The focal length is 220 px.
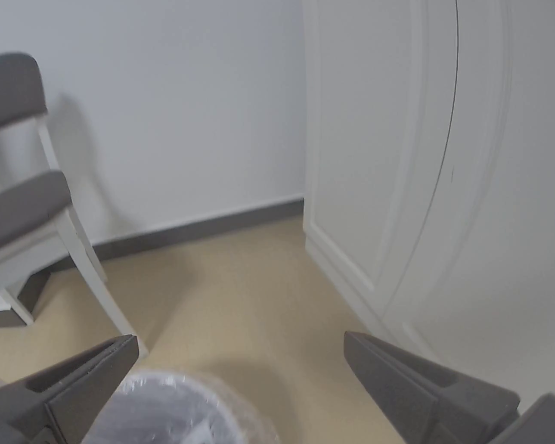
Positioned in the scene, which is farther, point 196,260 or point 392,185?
point 196,260

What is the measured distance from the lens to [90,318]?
50.8 cm

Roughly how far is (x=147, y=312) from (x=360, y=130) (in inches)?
28.64

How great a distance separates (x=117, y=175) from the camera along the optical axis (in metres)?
0.623

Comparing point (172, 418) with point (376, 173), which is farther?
point (376, 173)

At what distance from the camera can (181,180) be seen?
2.402 feet

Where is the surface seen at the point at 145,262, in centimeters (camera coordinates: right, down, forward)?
(-50.0, 15.7, 74.7)

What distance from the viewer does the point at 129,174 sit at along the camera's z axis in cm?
64.1

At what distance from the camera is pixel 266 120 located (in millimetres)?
751

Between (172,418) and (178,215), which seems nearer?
(172,418)

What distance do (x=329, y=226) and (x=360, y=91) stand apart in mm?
356

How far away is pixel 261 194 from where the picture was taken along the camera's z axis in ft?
2.931

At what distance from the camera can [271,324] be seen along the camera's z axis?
1.868 feet

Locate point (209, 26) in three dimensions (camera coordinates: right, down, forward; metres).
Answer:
(-0.180, -0.598, 0.523)

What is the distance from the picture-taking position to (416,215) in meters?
0.355

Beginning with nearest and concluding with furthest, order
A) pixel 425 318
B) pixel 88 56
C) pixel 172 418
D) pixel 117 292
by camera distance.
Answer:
pixel 172 418, pixel 425 318, pixel 88 56, pixel 117 292

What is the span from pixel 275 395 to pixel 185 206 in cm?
67.1

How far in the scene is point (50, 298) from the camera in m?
0.534

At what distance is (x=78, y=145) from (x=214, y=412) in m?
0.803

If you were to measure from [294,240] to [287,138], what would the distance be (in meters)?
0.394

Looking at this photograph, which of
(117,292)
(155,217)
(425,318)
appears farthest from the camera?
(155,217)

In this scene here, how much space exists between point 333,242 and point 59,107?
0.930 meters

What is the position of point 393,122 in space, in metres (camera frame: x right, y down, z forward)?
(0.202, -0.166, 0.350)
